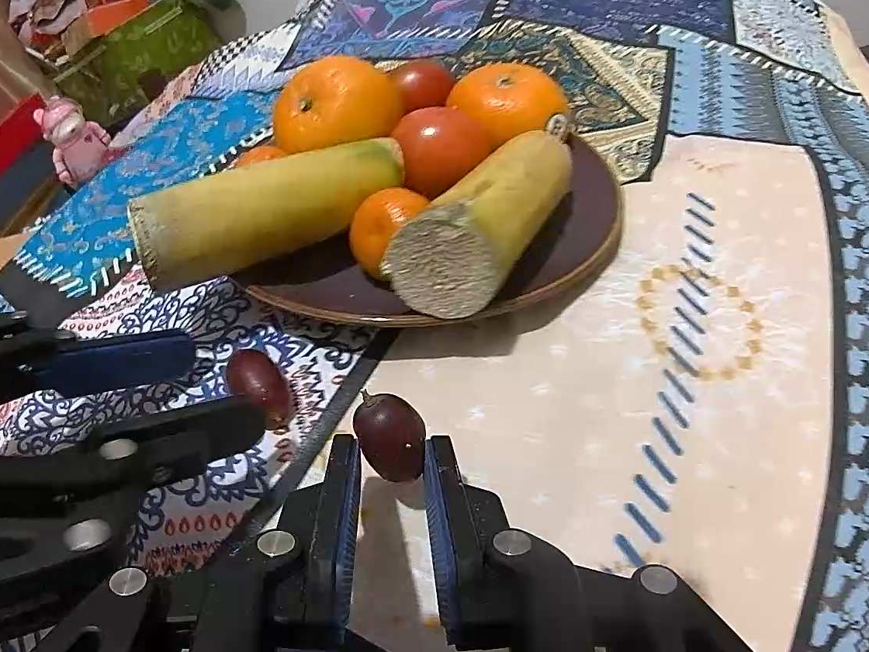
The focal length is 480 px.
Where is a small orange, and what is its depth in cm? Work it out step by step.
Location: (384, 212)
Edge pixels: (359, 264), (404, 188)
Size in the image = √((404 − 359)² + (264 − 188)²) = 88 px
Physical size ≈ 3.3 cm
Depth = focal length × physical size / size in the image = 480 × 3.3 / 88 = 18.0 cm
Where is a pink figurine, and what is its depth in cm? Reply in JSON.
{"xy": [78, 142], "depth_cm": 77.0}
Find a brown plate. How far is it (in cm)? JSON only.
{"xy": [320, 282], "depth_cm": 18.7}
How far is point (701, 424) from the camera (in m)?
0.126
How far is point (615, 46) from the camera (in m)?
0.282
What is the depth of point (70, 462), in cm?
8.6
